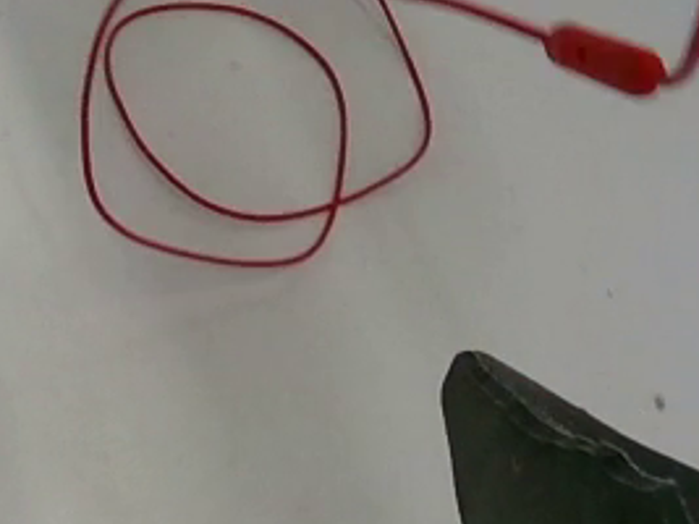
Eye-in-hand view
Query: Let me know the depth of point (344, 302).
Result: 46.2 cm.
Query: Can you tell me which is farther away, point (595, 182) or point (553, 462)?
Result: Point (595, 182).
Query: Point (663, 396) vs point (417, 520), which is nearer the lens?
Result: Point (417, 520).
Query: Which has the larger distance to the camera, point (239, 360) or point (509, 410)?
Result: Point (239, 360).
